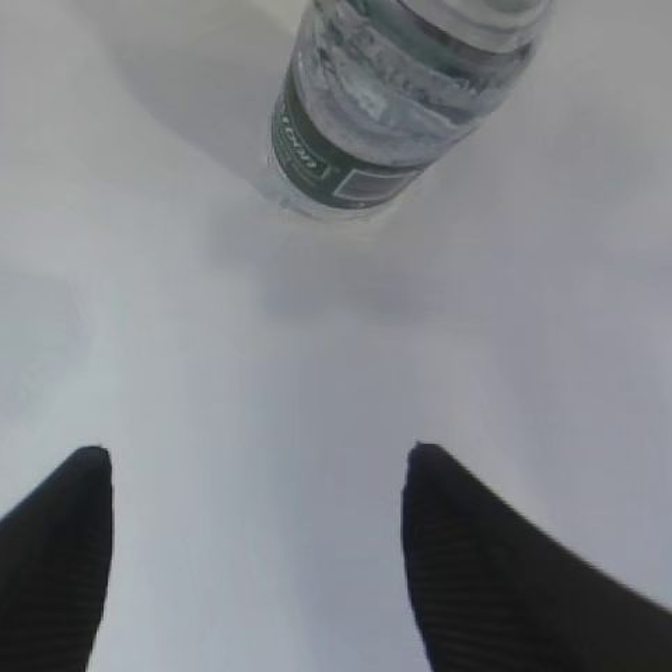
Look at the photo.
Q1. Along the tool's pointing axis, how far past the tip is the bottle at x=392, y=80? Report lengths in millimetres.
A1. 70

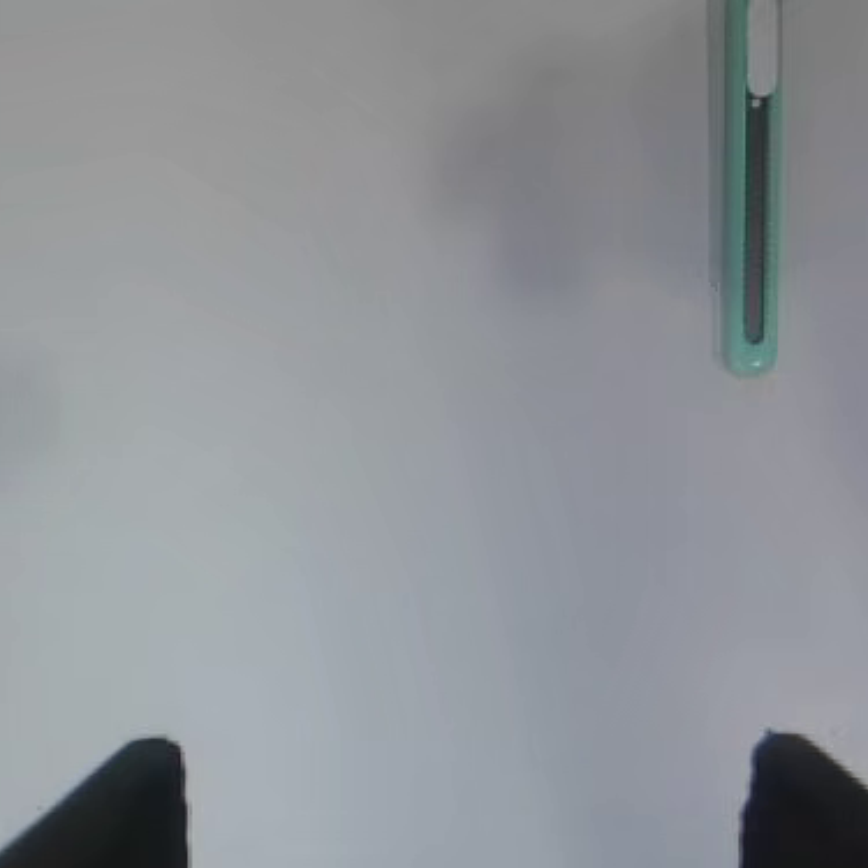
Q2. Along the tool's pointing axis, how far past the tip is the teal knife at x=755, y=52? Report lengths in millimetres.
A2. 258

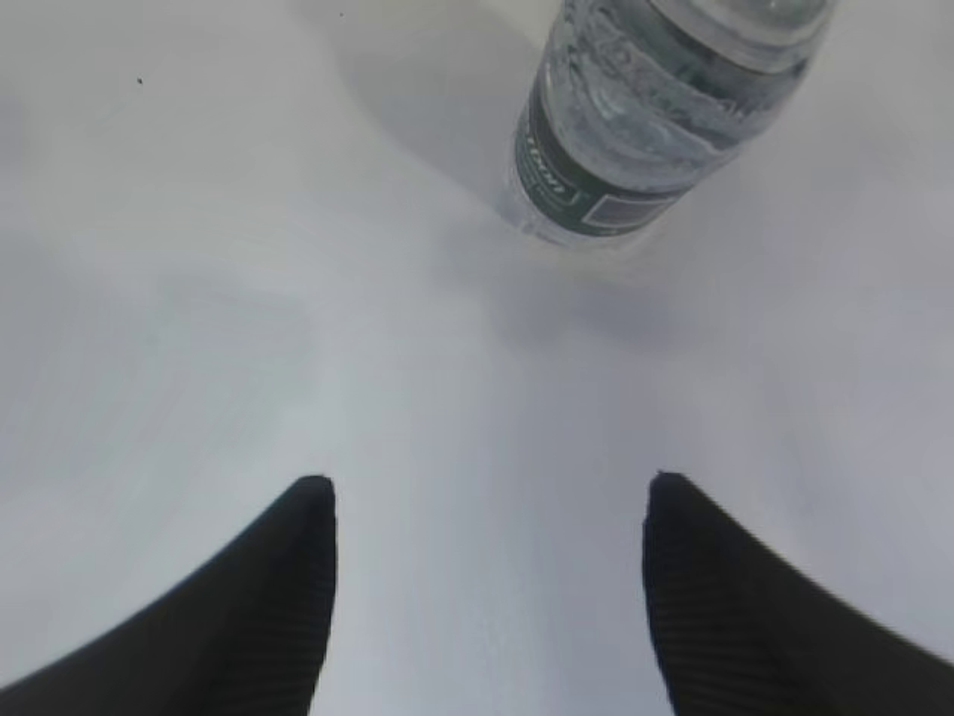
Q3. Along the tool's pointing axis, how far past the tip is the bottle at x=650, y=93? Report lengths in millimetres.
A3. 61

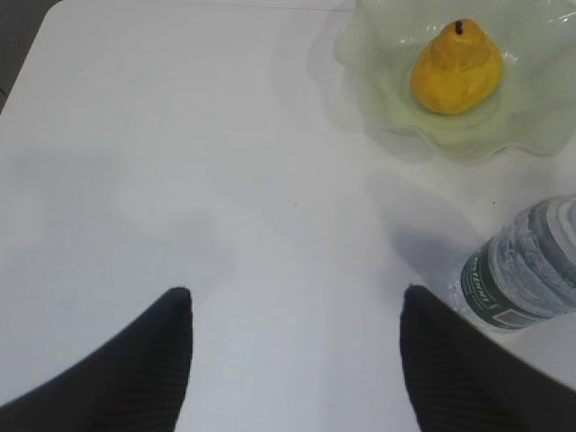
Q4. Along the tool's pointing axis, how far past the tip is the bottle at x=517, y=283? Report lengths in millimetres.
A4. 111

